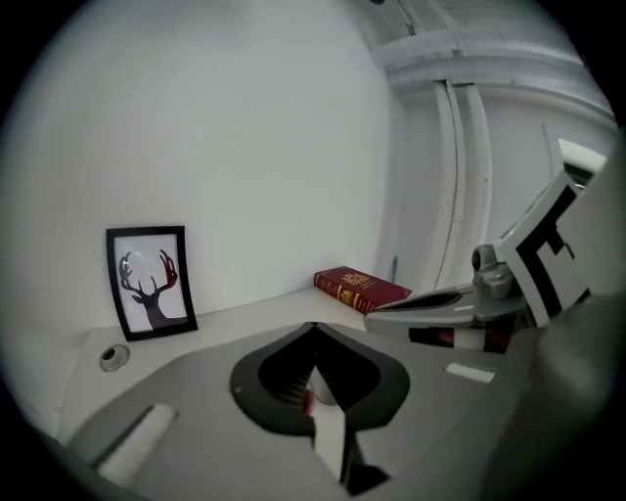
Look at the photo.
[request] How far away does the spot at pixel <258, 128> sit from the point where this was shot (millimetres)?
[reply] 267 mm.
[request] Estimate depth: the spot at pixel <359, 307>. Use millimetres.
[reply] 363 mm.
[request] How far does the camera sit from the spot at pixel <337, 209> (millimetres)?
[reply] 499 mm.
[request] How far is the spot at pixel <202, 320> from where the picture was taken (millimetres)?
[reply] 254 mm.
